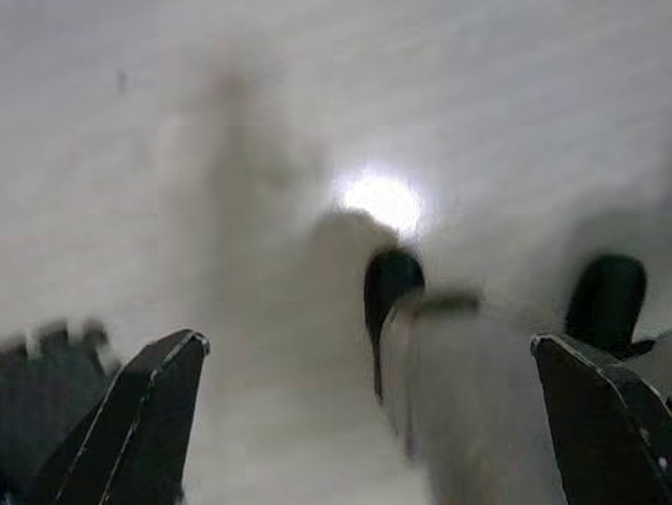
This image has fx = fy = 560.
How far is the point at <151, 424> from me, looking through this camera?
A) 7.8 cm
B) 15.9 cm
A
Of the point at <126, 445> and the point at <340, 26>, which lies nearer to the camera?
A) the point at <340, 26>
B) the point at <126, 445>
B
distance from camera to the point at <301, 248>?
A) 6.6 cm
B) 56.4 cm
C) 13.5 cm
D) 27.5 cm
B
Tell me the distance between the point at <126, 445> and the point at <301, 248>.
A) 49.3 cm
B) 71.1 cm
A
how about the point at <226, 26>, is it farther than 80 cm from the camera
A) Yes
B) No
B
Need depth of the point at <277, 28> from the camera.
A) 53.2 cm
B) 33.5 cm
A
